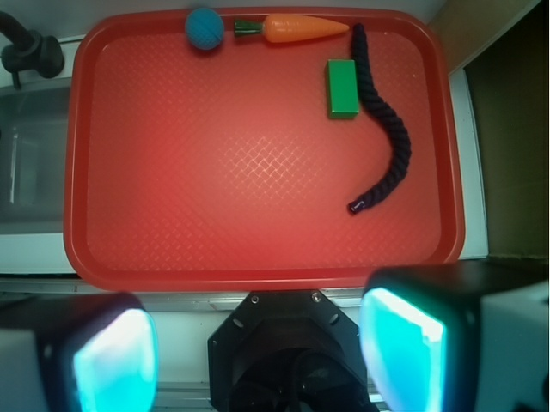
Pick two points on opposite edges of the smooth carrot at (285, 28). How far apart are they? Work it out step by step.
True span ≈ 12.3 cm
Edge pixels: (235, 28), (348, 28)
Span in pixels = 348 − 235 = 113 px
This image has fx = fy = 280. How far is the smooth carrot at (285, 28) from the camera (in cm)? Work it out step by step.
Distance = focal length × true span ÷ span in pixels = 280 × 12.3 ÷ 113 = 30.5 cm
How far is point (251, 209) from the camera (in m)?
0.293
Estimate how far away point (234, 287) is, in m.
0.277
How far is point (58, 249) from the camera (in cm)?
29.2
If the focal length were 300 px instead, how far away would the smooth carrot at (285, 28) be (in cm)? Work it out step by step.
Distance = focal length × true span ÷ span in pixels = 300 × 12.3 ÷ 113 = 32.7 cm
